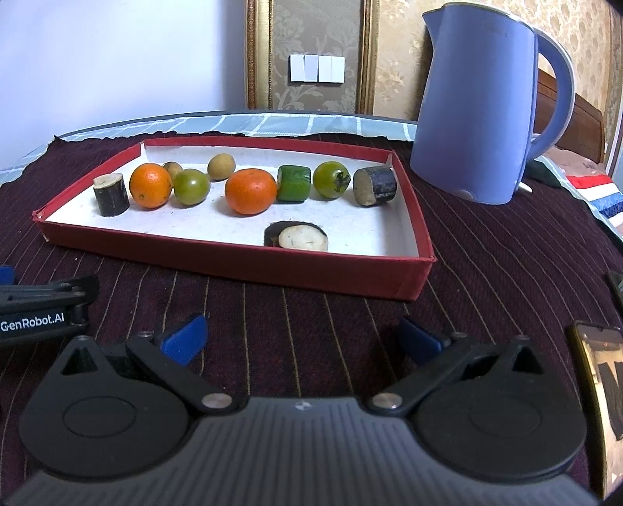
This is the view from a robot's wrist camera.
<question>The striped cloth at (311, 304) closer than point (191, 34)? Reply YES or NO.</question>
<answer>YES</answer>
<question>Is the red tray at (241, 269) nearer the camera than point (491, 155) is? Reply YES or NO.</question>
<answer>YES</answer>
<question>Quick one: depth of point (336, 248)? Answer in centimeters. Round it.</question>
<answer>21 cm</answer>
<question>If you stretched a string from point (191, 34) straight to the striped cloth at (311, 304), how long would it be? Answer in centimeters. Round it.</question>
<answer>97 cm</answer>
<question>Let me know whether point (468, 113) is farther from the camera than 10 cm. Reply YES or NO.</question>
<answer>YES</answer>
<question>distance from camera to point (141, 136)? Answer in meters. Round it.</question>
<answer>0.46 m</answer>
